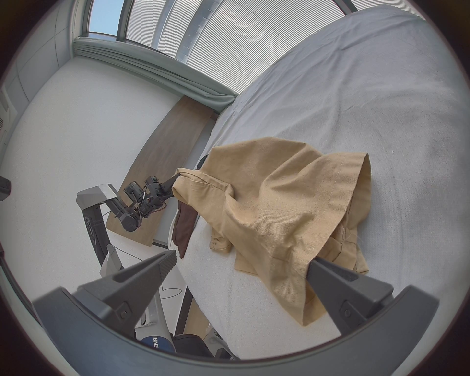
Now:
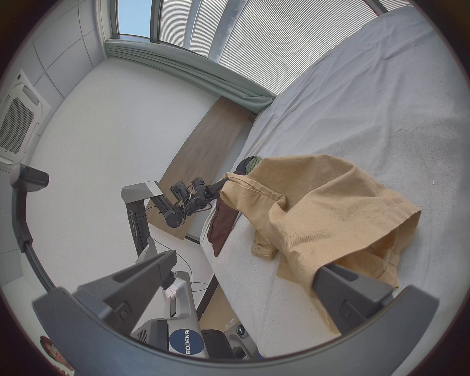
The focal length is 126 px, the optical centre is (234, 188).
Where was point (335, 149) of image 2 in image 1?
[284, 136]
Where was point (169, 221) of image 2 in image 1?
[125, 224]
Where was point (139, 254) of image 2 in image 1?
[101, 263]
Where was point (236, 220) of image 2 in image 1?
[197, 218]
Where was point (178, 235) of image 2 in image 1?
[144, 241]
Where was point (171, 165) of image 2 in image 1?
[132, 168]
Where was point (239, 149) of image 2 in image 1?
[201, 148]
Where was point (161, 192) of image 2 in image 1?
[115, 195]
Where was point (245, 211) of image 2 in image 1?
[195, 205]
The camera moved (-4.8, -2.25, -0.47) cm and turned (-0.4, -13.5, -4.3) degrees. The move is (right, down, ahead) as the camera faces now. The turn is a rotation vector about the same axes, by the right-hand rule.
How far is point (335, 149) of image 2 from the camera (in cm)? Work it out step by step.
Same point in image 1: (284, 136)
Lens distortion: too large to triangulate
Depth by eye ≈ 23.8 cm
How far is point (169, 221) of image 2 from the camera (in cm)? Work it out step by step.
Same point in image 1: (125, 224)
Lens distortion: too large to triangulate
Depth by eye ≈ 40.6 cm
